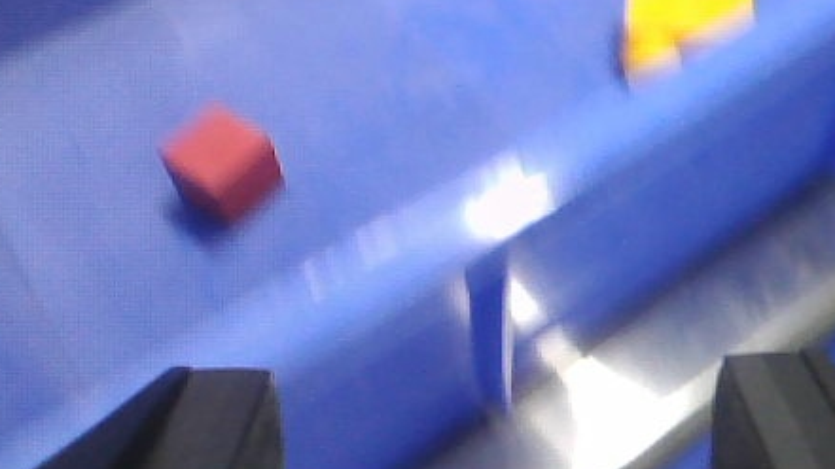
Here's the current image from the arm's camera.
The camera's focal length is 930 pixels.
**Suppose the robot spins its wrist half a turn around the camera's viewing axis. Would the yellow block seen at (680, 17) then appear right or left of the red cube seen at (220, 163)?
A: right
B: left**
B: left

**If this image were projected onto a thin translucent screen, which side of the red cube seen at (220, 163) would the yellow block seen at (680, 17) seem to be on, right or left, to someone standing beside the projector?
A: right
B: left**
A: right

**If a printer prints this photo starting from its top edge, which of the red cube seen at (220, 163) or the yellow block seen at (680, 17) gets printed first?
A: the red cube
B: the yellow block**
B: the yellow block

